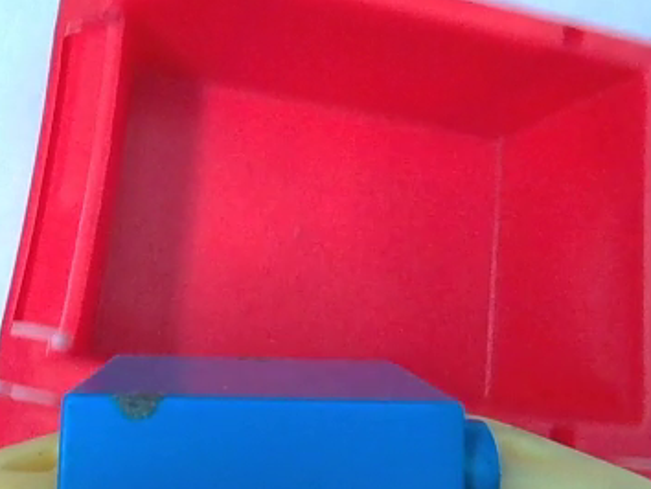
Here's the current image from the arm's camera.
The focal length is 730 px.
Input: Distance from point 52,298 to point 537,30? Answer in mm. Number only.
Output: 155
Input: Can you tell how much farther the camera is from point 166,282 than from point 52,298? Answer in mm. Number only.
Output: 49
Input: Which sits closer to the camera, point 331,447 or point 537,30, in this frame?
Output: point 331,447
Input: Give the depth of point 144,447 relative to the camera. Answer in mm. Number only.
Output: 67
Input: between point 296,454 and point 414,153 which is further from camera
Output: point 414,153
